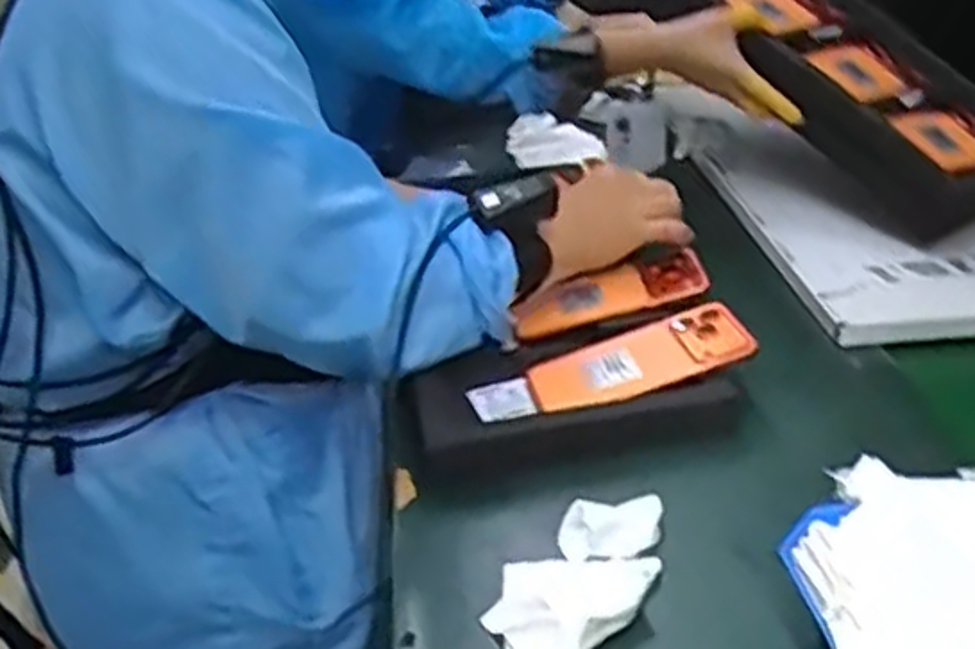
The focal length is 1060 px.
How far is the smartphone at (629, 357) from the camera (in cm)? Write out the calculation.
Edges: (534, 400), (744, 325)
True span across the view ≈ 16.8 cm
Span in the image = √((744 - 534)² + (400 - 325)²) = 223 px
Distance from the camera = focal length × true span / span in the image = 1060 × 16.8 / 223 = 79.9 cm
